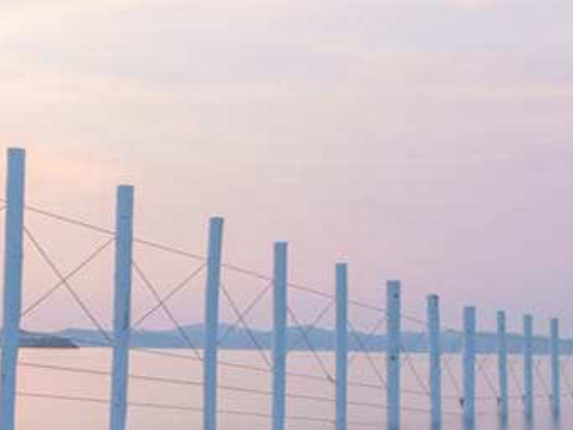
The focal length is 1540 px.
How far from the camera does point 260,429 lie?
26.3 metres

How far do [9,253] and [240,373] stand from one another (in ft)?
164

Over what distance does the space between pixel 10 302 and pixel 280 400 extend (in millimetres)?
7800

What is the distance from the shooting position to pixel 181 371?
79364mm

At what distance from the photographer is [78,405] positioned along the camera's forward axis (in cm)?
3397

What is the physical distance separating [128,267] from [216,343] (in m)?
2.79

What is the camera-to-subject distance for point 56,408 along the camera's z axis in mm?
31479

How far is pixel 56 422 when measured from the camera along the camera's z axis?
2687cm

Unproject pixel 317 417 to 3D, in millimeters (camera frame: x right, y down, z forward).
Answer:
(644, 4196, 31950)

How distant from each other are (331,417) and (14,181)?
713 inches

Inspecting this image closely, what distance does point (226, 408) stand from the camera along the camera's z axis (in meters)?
34.0

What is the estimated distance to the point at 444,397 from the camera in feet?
166

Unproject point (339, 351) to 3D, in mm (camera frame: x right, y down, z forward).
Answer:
(840, 2170, 24501)

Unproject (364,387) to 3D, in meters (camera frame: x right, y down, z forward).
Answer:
(2.56, 5.64, 50.57)

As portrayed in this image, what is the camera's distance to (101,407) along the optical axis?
33.5 metres

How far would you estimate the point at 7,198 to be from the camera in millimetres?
15223
